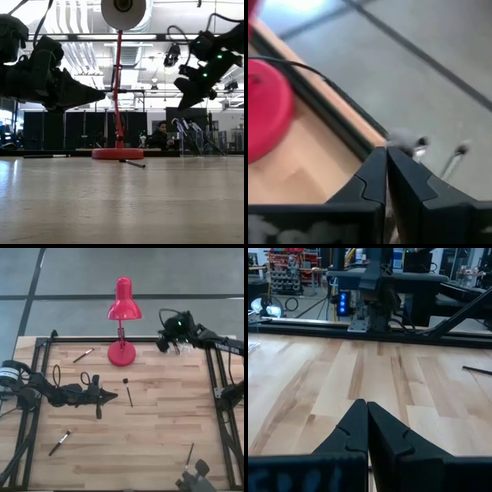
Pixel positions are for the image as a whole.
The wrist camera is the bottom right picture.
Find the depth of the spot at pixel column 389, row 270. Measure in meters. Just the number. 0.529
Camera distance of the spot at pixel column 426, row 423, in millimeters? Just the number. 292
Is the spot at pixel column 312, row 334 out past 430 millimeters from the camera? yep
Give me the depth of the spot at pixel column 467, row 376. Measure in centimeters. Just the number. 42.4
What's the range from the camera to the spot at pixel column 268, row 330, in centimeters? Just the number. 57.3
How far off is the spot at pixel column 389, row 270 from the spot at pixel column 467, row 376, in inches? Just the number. 11.9
